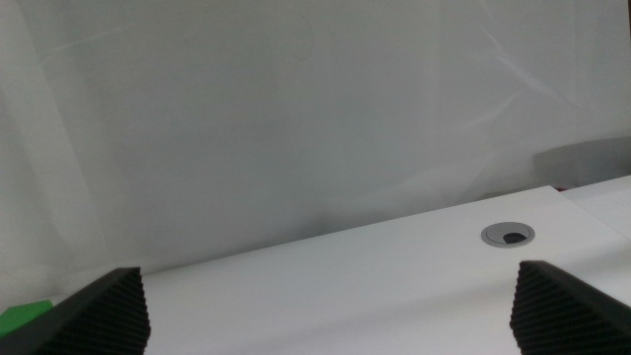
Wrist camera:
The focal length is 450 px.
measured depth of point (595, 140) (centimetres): 66.9
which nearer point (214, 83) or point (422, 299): point (422, 299)
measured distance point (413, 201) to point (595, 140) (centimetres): 28.9
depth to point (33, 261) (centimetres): 61.2
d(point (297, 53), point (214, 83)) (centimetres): 10.9
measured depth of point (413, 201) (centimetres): 65.1
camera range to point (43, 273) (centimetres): 61.9
